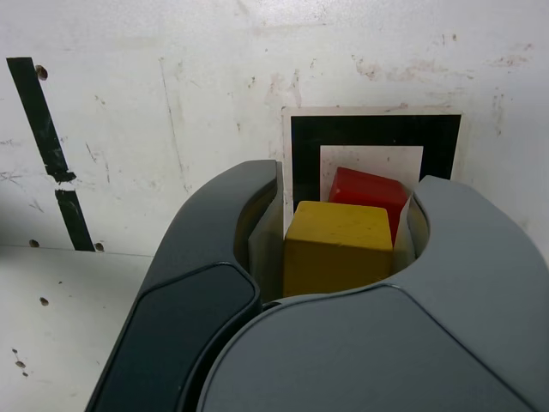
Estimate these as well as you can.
red cube position in the image: (371, 190)
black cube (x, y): no black cube in this image
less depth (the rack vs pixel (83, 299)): not found
